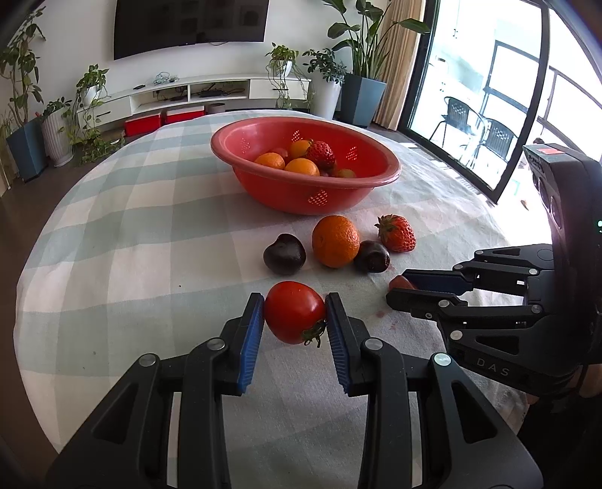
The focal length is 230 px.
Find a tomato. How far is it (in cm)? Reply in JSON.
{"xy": [294, 312], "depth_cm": 10.5}
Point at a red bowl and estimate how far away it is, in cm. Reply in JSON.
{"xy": [301, 188], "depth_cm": 18.0}
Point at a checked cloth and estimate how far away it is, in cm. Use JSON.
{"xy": [124, 241], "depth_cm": 17.8}
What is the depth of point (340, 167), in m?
0.306
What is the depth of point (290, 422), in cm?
10.2
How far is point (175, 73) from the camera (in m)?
1.787
